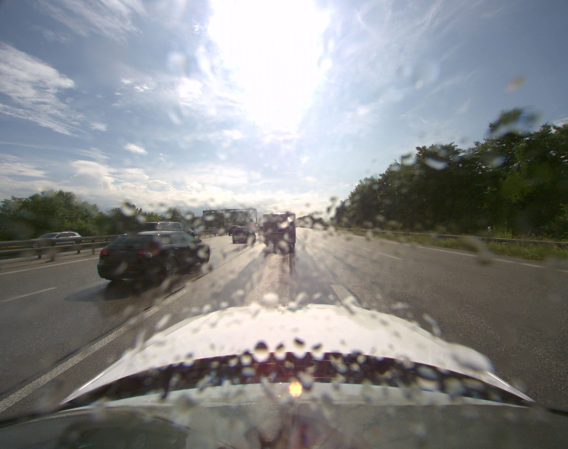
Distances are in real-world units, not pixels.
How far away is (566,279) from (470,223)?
1146 cm

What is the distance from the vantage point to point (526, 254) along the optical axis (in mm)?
9189

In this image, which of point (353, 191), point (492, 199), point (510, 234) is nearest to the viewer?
point (510, 234)

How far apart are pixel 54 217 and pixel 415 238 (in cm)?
4998

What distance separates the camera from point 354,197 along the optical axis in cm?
3894

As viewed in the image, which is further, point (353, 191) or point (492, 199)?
point (353, 191)

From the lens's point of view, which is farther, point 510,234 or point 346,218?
point 346,218

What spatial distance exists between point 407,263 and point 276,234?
7741 mm

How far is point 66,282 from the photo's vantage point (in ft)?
19.7

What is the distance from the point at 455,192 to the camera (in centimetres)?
1861

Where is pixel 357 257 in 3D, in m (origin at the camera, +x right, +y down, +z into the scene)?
(3.20, 1.53, 9.77)

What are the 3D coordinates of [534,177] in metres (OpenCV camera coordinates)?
(14.98, -2.78, 12.93)

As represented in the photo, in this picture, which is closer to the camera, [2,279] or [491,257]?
[2,279]

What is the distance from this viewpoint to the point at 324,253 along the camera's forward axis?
10971mm

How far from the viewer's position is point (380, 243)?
17050 millimetres

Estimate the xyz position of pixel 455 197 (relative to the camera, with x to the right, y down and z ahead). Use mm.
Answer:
(15474, -2352, 19638)

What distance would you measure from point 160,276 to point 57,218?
41.6m

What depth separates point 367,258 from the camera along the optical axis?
9.46 m

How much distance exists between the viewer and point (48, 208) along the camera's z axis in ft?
105

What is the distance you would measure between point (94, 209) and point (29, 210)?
24.3 metres

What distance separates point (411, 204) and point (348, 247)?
47.1 ft

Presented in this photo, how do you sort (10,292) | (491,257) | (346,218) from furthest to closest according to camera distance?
1. (346,218)
2. (491,257)
3. (10,292)

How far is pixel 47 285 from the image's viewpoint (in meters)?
5.67
